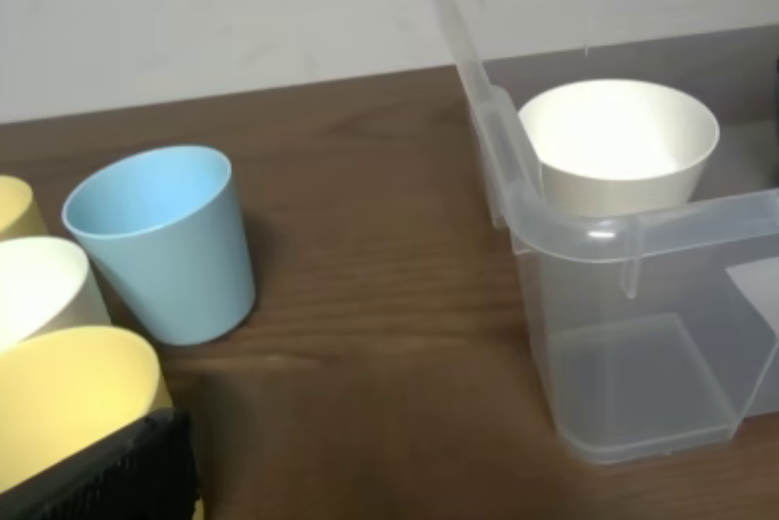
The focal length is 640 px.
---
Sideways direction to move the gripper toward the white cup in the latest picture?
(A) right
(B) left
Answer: (B)
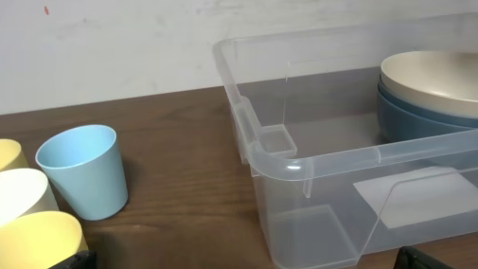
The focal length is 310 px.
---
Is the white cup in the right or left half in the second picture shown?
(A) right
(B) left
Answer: (B)
